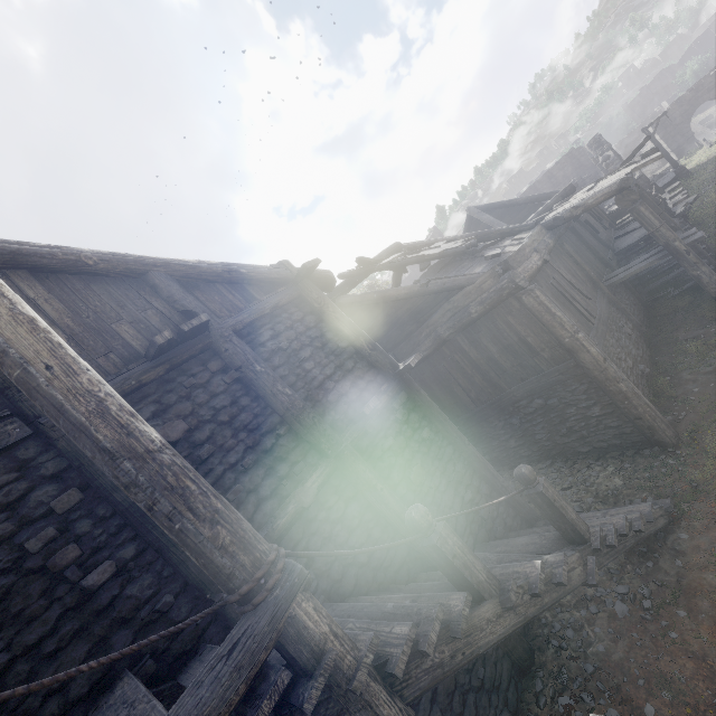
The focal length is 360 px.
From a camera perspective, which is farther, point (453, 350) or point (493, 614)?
point (453, 350)

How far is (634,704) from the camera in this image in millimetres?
4812

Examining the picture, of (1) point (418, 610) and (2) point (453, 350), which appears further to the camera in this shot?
(2) point (453, 350)

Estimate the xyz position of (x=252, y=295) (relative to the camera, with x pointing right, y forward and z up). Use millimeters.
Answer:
(-2052, 6949, 1205)

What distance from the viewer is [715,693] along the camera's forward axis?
4449mm

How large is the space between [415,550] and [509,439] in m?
5.67

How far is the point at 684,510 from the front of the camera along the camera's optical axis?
6523mm

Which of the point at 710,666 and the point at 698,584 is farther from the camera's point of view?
the point at 698,584

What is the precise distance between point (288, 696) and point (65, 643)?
8.34 ft

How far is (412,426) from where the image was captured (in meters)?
7.29

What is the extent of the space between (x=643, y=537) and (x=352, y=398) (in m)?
5.30

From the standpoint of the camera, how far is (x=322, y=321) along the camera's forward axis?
298 inches

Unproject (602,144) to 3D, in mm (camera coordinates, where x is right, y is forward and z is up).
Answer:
(21317, 31219, 18585)

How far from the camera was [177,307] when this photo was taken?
19.3ft

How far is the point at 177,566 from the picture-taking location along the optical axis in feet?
13.8

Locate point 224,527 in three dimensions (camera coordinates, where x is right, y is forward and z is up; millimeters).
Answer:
(-998, 2672, -1265)

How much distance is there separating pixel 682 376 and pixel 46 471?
13218 millimetres

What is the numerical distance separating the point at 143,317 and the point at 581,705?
8.63 metres

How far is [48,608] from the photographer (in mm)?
3527

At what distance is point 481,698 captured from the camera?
5.27 m

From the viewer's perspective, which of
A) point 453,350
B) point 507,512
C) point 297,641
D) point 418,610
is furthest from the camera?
point 453,350

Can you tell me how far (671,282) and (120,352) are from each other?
16983mm

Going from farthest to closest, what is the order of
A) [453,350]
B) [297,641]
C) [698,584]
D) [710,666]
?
[453,350] → [698,584] → [710,666] → [297,641]
